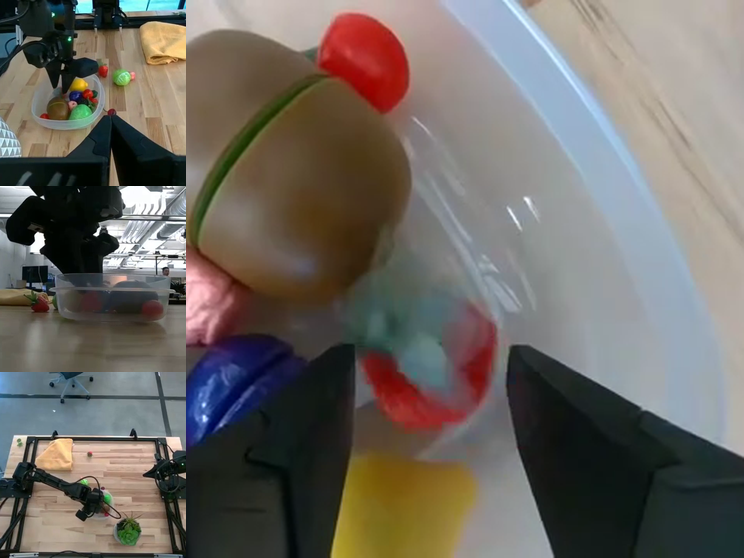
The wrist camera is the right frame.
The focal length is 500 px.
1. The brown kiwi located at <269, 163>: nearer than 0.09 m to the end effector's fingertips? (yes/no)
Yes
